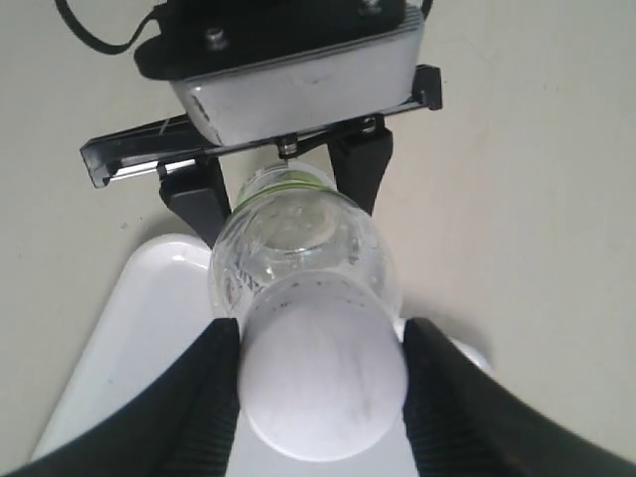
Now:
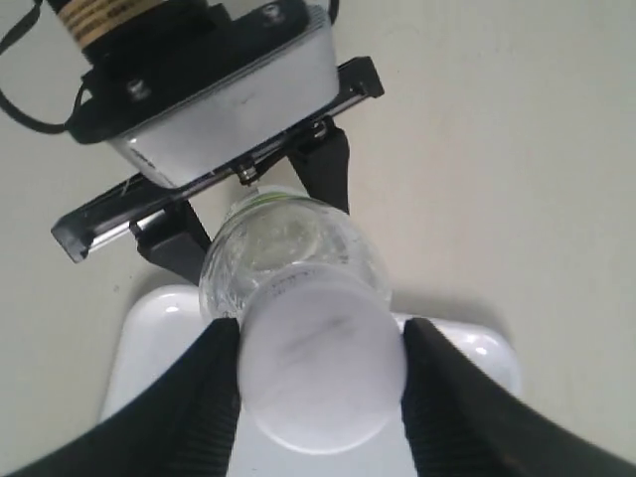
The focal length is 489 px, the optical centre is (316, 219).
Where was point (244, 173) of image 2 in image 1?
[285, 147]
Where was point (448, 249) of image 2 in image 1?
[454, 264]
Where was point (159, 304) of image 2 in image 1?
[166, 250]
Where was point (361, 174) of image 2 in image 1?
hidden
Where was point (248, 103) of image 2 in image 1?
[323, 86]
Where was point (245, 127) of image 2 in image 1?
[313, 108]
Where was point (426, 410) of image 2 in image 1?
on the gripper
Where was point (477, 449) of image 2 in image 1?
on the gripper
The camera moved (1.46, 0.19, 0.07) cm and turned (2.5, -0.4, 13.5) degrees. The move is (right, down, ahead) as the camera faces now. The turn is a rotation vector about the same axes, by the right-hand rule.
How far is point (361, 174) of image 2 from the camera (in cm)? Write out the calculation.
In image 1: hidden, so can't triangulate
Depth by eye ≈ 36.4 cm
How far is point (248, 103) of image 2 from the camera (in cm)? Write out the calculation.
In image 1: (323, 86)
Lens distortion: small
Corrected for the turn = (323, 86) rotated by (-2.5, 0.4, -13.5) degrees = (298, 110)
Shift in x = 298 − 248 = 50 px
Pixels from centre = 298 − 316 = -18 px
Depth = (focal length × move right − pixels from centre × move ahead) ÷ shift = (489 × 1.46 − (-18) × 0.07) ÷ 50 = (713.94 − (-1.26)) ÷ 50 = 715.2 ÷ 50 = 14.3 cm
